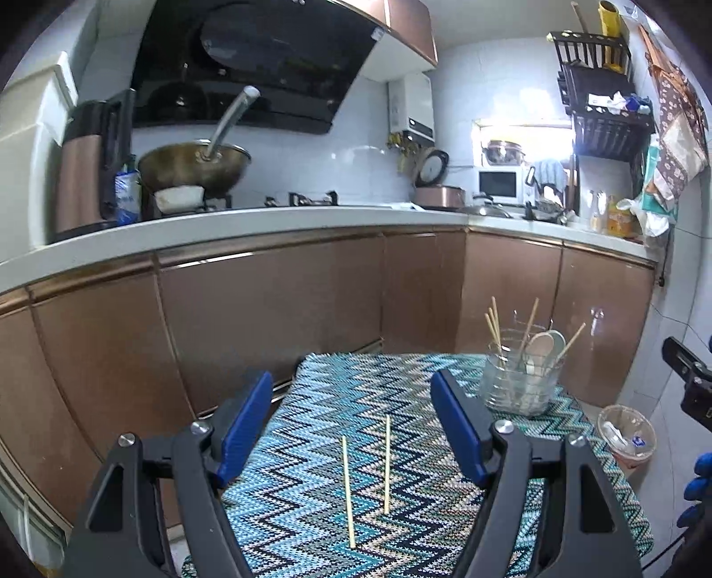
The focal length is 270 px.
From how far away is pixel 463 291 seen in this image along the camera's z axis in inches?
47.59

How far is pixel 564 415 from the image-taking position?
0.364 m

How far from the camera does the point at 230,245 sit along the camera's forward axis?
1.456 feet

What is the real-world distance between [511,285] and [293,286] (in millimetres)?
932

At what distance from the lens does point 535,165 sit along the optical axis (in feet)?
3.343

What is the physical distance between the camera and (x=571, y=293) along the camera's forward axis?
0.839m

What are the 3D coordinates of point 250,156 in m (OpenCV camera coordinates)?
(-0.269, -0.376, 0.613)

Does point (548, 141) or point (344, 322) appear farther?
point (548, 141)

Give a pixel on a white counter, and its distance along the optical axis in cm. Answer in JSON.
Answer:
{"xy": [223, 227], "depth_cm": 42.3}

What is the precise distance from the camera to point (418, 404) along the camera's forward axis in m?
0.460

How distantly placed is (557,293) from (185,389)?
4.112ft

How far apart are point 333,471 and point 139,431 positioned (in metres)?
0.389

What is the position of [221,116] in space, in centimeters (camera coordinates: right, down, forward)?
(-48.1, -67.3, 75.1)

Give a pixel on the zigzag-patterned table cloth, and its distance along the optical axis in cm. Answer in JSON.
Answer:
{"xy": [312, 525], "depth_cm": 23.8}

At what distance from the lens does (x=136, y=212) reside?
0.500 metres

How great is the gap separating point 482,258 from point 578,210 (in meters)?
0.765

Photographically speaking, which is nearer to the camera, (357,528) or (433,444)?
(357,528)

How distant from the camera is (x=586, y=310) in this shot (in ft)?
2.609

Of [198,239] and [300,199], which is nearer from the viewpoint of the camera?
[198,239]

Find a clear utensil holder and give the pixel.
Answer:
[519,383]
